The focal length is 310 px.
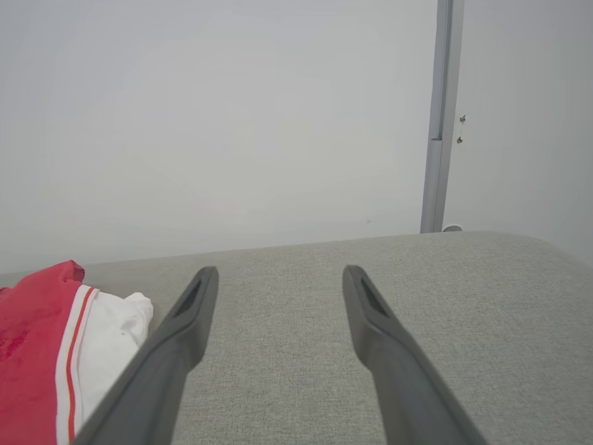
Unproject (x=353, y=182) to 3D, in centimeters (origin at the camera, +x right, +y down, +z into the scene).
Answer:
(10.6, -7.6, 58.5)

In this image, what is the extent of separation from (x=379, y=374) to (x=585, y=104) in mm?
798

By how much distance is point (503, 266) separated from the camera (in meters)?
0.378

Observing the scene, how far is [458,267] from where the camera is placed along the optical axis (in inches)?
14.82

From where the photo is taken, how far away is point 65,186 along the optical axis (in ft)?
1.760

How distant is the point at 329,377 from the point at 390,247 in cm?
22.9

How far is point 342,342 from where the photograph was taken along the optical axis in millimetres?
274

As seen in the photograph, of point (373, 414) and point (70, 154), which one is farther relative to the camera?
point (70, 154)

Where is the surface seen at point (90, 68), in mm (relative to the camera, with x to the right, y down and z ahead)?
(-331, -249, 459)

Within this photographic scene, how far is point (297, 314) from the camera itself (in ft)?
1.015

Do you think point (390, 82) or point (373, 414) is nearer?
point (373, 414)

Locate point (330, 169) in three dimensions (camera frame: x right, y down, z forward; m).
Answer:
(0.061, -0.097, 0.570)

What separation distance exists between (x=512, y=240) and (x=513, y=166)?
28.8cm

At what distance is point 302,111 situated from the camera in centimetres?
52.1

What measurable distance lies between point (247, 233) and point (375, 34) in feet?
1.343

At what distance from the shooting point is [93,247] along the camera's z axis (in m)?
0.596

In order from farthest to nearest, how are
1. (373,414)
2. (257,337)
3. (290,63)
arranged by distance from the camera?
1. (290,63)
2. (257,337)
3. (373,414)

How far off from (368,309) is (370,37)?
513 mm

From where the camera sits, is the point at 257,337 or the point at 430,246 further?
the point at 430,246

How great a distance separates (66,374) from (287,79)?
0.477m

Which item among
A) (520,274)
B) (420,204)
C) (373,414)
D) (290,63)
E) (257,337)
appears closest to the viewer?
(373,414)

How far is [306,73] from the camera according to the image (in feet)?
1.627

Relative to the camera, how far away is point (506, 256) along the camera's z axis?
40.1 centimetres
